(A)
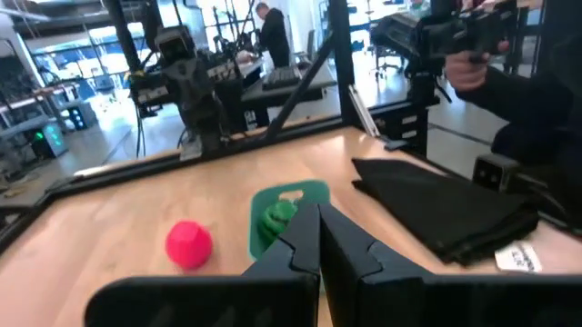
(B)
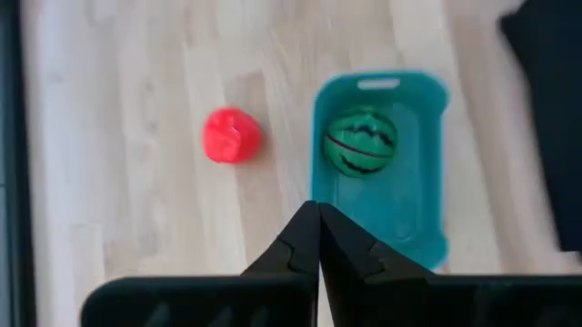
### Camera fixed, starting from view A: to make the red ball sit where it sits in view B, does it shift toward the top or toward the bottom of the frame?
toward the top

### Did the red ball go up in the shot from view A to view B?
yes

